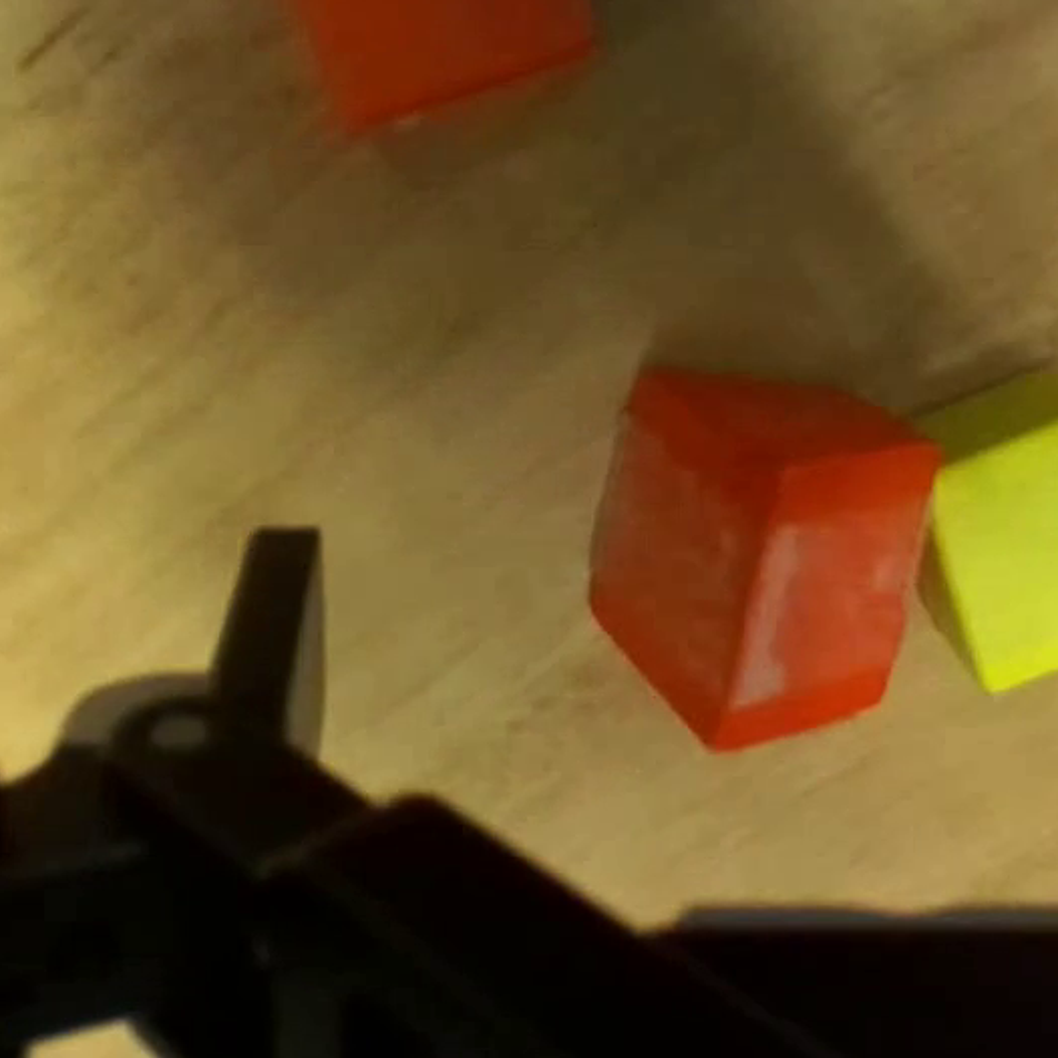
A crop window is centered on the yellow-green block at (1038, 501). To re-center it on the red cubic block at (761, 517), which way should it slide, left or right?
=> left
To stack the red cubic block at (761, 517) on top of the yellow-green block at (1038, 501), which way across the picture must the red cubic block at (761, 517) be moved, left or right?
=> right
